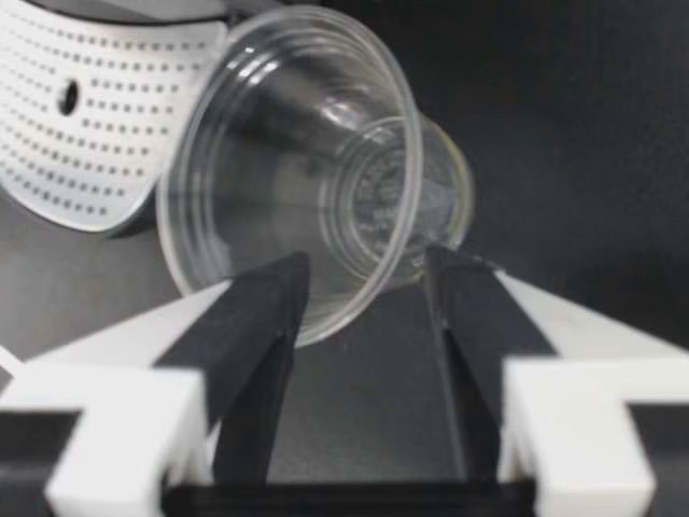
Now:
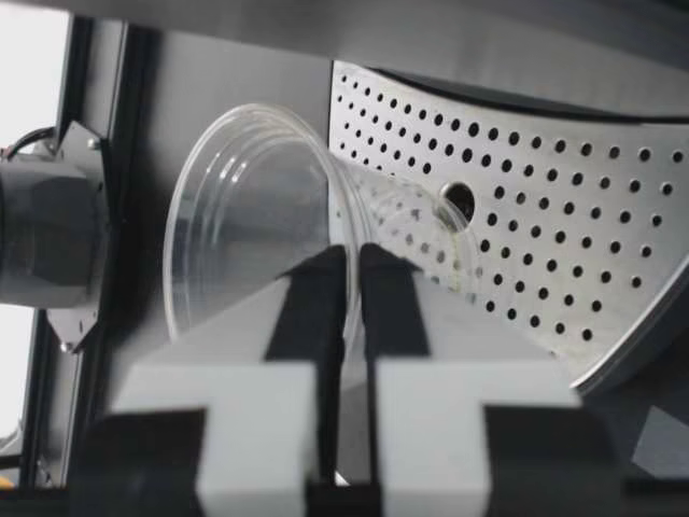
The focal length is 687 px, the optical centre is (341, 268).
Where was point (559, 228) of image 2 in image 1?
[125, 102]
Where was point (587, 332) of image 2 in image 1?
[141, 171]
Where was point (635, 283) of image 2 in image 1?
[165, 133]
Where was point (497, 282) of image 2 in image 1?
[93, 148]
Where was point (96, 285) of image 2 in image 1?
out of view
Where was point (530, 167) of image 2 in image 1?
[111, 62]
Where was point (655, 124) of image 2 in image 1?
[173, 25]
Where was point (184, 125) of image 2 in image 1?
out of view
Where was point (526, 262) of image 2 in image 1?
[110, 130]
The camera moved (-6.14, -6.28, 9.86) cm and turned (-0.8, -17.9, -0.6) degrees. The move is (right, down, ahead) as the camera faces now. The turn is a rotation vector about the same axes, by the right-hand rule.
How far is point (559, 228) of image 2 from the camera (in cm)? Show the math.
Same point in image 1: (125, 102)
Lens distortion: small
Without the rotation = (125, 102) rotated by (0.8, 17.9, 0.6) degrees = (348, 99)
Disparity in x = 348 - 559 = -211 px
Pixels from centre = 348 - 341 = 7 px
Depth = (focal length · move right - pixels from centre · move ahead) / disparity = (687 · (-6.14) - 7 · 9.86) / (-211) = (-4218.18 - 69.02) / (-211) = -4287.2 / (-211) = 20.3 cm
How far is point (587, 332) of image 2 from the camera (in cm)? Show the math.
Same point in image 1: (141, 171)
Lens distortion: small
Without the rotation = (141, 171) rotated by (0.8, 17.9, 0.6) degrees = (362, 164)
Disparity in x = 362 - 587 = -225 px
Pixels from centre = 362 - 341 = 21 px
Depth = (focal length · move right - pixels from centre · move ahead) / disparity = (687 · (-6.14) - 21 · 9.86) / (-225) = (-4218.18 - 207.06) / (-225) = -4425.24 / (-225) = 19.7 cm
